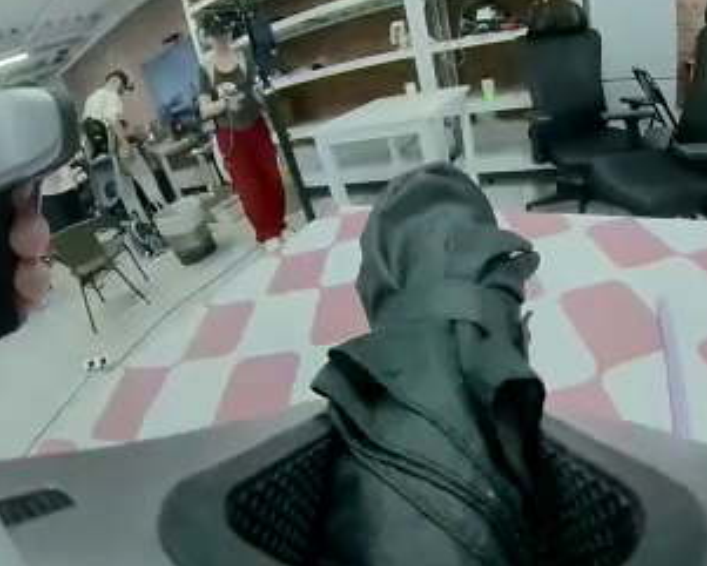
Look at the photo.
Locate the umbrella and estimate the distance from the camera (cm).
<440, 409>, 9 cm
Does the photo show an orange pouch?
no
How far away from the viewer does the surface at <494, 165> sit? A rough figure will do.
The depth at the surface at <494, 165> is 232 cm.
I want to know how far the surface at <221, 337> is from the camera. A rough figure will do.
Seen from the camera, the surface at <221, 337> lies at a depth of 36 cm.
